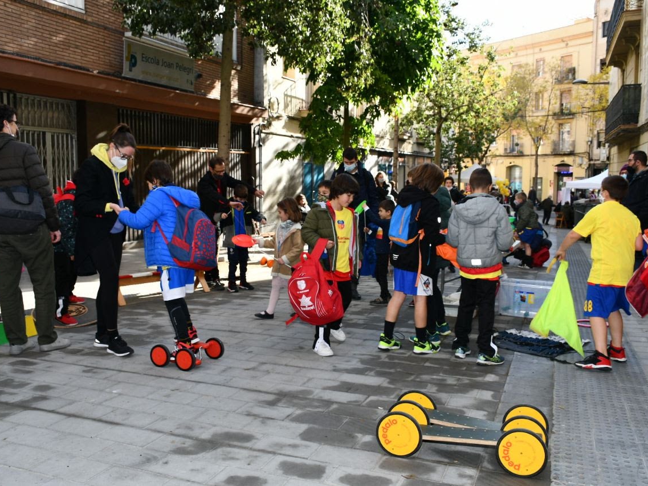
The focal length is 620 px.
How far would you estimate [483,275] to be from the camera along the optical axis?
5.53 metres

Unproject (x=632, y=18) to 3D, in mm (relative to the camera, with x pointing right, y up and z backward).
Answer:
(10333, 7512, -20856)

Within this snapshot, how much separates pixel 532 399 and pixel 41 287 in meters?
4.28

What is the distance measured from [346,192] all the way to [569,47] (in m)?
52.9

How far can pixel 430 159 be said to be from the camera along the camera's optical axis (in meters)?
39.0

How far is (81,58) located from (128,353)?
898 cm

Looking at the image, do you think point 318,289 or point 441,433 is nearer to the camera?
point 441,433

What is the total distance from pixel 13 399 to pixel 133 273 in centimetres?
660

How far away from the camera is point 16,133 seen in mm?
5617

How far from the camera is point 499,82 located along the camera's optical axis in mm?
32319

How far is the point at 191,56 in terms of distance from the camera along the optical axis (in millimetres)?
11935

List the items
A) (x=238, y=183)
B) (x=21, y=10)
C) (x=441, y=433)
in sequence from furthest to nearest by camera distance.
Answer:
(x=21, y=10) → (x=238, y=183) → (x=441, y=433)

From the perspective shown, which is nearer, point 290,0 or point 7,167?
point 7,167

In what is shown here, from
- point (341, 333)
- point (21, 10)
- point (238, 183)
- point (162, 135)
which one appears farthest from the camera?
point (162, 135)

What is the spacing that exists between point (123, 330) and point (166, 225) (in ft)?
7.14

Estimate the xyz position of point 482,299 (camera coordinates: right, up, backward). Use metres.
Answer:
(1.42, -0.51, -5.58)

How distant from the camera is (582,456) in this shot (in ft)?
11.9

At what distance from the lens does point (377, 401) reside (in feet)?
15.0

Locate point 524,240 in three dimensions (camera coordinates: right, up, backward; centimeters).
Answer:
(411, 6, -1281)

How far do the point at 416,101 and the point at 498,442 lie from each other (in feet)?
83.8

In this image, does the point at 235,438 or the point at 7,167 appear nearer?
the point at 235,438

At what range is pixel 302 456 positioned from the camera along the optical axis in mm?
3625

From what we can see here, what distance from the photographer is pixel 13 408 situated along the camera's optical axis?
4366mm
